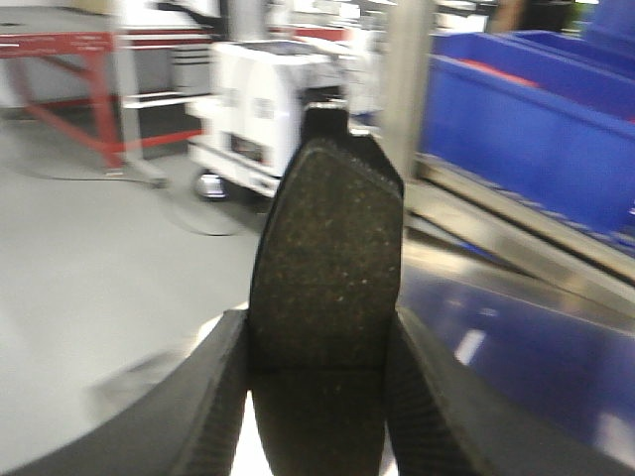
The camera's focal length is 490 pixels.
Q1. What distance is there between the spot at pixel (345, 424) and the spot at pixel (262, 98), in inches?
A1. 86.0 inches

Q2. What distance is there between the spot at pixel (521, 66) and the spot at pixel (602, 148), in inches?
A2. 10.6 inches

Q3. What distance is there between the spot at pixel (599, 285) and the spot at pixel (263, 157), in inches?
A3. 72.9 inches

Q4. Is the spot at pixel (521, 66) located more distant from the camera compared to the spot at pixel (345, 424)? Answer yes or no.
A4. Yes

Q5. Guess how far the spot at pixel (515, 144) is from the lens. Measure in inches.
A5. 31.3 inches

Q6. Depth order question: does the spot at pixel (262, 98) come after the spot at pixel (602, 148) going away from the camera? Answer yes or no.
A6. Yes

Q7. depth of the spot at pixel (599, 285)
Measure in inches.
A7. 25.4 inches

Q8. depth of the spot at pixel (263, 157)
Measure in inches.
A8. 92.2 inches

